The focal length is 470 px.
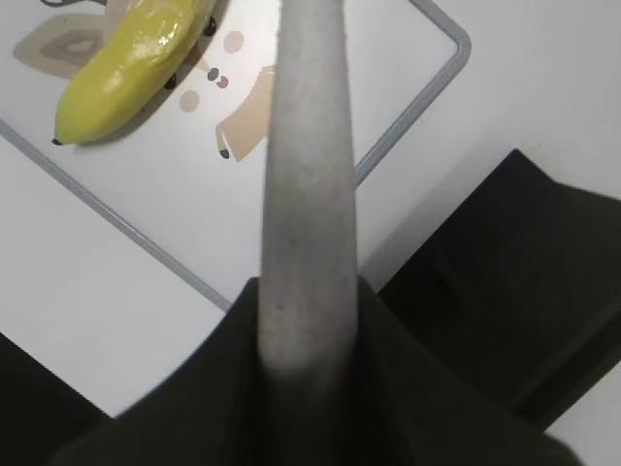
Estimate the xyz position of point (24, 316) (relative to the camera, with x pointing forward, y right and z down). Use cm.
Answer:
(33.1, -19.8, 7.0)

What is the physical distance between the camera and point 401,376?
0.242 feet

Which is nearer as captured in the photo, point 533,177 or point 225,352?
point 225,352

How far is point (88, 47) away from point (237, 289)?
171mm

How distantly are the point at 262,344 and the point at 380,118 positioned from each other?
0.695ft

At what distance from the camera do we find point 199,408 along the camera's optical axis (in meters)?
0.067

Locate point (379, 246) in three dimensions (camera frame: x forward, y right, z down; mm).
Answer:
(301, 43, 20)

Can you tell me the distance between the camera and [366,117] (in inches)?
10.98

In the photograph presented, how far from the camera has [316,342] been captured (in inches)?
3.34

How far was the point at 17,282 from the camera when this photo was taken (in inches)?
12.83

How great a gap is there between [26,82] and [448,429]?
0.318m

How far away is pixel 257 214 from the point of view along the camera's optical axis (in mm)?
298

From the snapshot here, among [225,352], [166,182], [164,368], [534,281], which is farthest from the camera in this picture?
[164,368]

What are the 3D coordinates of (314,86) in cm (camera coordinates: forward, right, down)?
(8.2, 0.0, -2.2)

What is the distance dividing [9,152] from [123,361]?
0.157m

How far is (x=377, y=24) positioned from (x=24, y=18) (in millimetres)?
207

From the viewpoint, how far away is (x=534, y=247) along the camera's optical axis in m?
0.240

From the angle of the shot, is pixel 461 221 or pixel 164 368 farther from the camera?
pixel 164 368

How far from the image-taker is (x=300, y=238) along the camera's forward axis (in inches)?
3.27

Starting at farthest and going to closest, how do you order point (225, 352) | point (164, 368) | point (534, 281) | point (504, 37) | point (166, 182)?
point (164, 368) > point (166, 182) > point (504, 37) > point (534, 281) > point (225, 352)

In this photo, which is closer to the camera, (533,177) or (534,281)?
(534,281)

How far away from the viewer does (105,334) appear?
0.330 meters

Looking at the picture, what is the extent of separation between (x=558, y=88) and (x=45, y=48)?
29.9 cm
